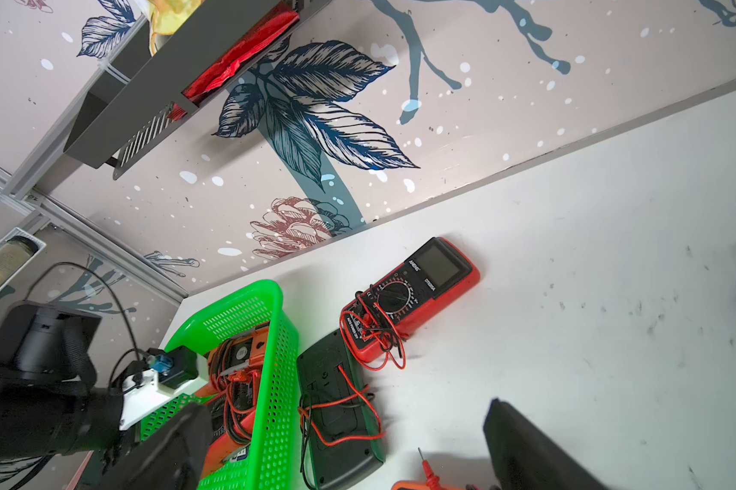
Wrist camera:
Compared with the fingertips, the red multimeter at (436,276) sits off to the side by 11.7 centimeters to the right.
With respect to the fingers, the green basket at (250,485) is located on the left.
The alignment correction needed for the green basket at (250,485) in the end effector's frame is 9.3 centimeters to the left and 22.6 centimeters down.
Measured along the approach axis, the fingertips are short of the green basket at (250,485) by 9.2 centimeters.
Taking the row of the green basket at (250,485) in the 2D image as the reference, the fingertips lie above it.
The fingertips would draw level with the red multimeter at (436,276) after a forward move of 26.4 centimeters.
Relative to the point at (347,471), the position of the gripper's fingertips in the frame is higher.
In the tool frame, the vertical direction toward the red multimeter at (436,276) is down.
